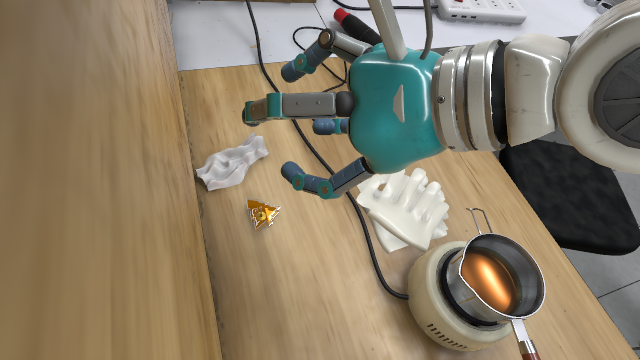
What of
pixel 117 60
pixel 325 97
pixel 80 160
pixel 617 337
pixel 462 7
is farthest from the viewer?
pixel 462 7

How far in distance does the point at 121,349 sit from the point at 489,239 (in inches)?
13.86

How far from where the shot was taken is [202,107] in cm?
52.0

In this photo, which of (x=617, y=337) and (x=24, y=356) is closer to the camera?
(x=24, y=356)

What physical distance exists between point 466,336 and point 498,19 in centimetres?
75.0

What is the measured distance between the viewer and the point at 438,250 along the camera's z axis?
1.258ft

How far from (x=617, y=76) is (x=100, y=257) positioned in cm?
18.3

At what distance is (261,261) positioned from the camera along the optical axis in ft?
1.321

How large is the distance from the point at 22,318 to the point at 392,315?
0.391 metres

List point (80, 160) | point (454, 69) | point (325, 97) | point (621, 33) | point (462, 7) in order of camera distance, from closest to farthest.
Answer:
1. point (80, 160)
2. point (621, 33)
3. point (454, 69)
4. point (325, 97)
5. point (462, 7)

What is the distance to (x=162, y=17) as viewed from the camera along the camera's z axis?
467 millimetres

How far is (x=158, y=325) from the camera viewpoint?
0.417 feet

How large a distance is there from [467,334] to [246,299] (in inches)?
9.45

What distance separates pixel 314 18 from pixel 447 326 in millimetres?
625

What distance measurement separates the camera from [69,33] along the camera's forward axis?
95mm

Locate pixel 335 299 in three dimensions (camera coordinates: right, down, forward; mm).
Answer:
(18, 142, 391)

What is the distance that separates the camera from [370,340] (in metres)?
0.373

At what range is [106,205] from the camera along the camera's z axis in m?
0.097

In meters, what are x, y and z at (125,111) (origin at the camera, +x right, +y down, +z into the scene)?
(-0.085, -0.030, 0.143)

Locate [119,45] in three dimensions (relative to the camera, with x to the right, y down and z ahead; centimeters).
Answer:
(-9.6, -6.4, 15.7)

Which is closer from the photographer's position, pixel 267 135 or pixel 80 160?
pixel 80 160

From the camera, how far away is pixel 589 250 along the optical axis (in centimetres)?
90.0

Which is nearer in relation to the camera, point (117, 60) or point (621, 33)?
point (621, 33)
